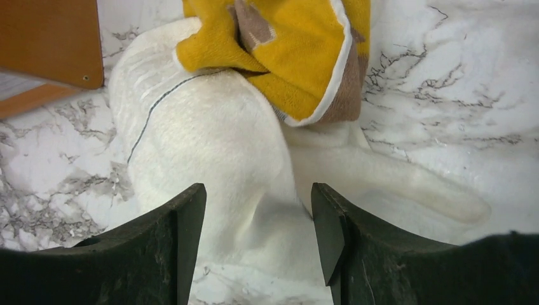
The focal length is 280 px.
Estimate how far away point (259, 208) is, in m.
0.192
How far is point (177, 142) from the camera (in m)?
0.195
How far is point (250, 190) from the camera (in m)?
0.186
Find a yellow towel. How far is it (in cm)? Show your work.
Pixel: (292, 42)
Edges: (181, 63), (367, 63)
Span in the image = 367 - 181 = 186 px
Actual span ~ 12.8 cm
Depth = focal length * actual span / span in the image = 280 * 12.8 / 186 = 19.3 cm
